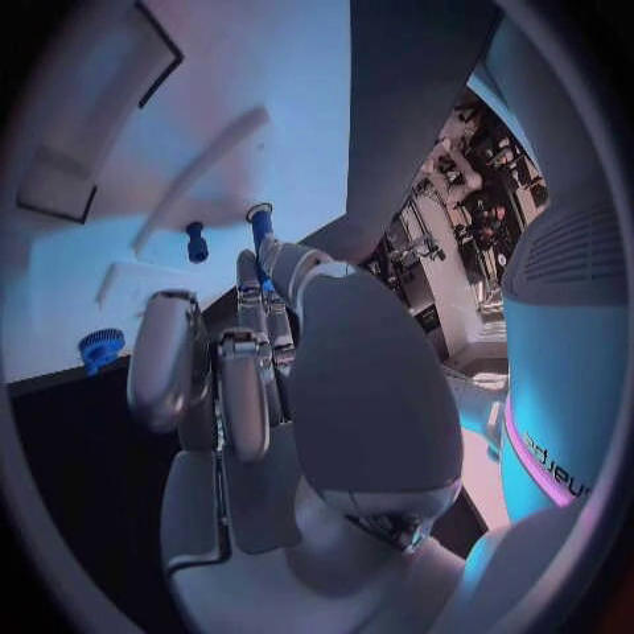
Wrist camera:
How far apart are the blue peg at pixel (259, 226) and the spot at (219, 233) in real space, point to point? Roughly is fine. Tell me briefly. Around 34 millimetres, point to point.
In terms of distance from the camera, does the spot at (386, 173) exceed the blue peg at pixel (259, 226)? yep
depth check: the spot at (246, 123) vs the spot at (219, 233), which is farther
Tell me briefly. The spot at (219, 233) is further.
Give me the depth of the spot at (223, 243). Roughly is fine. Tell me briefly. Its depth is about 138 millimetres.
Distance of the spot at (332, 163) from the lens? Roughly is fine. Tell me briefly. Its depth is about 122 millimetres.
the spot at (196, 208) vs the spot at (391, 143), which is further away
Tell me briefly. the spot at (391, 143)
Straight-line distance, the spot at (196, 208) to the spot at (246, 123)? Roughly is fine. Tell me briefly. Roughly 51 millimetres.
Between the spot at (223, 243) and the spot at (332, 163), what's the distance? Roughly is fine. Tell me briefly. ~106 millimetres
